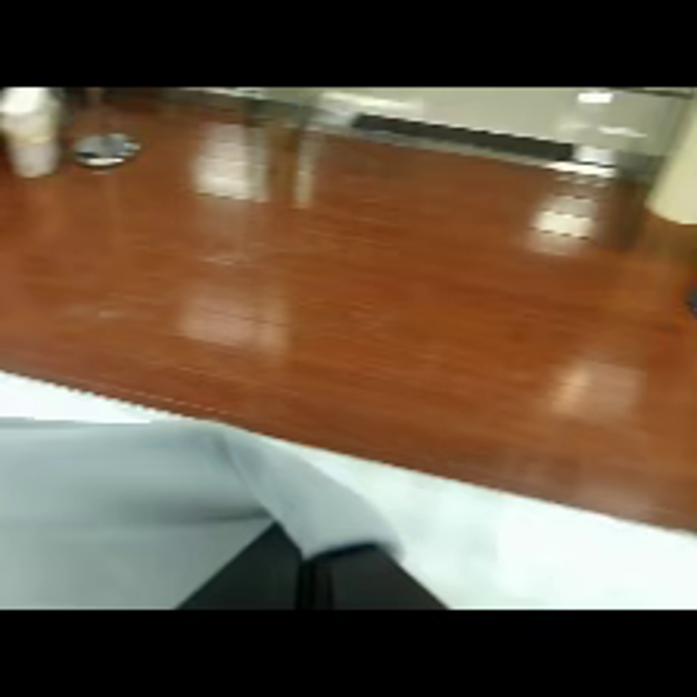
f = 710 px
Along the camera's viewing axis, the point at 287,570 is 15.0 cm out.
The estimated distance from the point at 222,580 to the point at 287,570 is 1.5 cm.
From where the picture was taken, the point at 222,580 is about 14.3 cm away.
